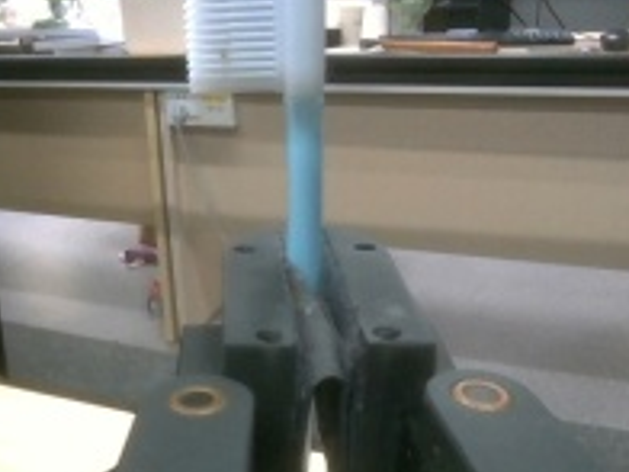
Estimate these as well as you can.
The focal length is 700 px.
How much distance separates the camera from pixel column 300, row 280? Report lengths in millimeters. Somewhere near 103 mm.
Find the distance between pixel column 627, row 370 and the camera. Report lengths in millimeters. The camera is 1721 mm from pixel column 627, row 370.
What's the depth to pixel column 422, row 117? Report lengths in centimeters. Estimated at 142.9 cm.
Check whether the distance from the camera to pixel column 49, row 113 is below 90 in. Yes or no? Yes.
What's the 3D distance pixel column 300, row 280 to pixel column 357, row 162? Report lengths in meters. 1.408 m or so.
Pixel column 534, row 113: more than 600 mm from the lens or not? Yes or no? Yes.
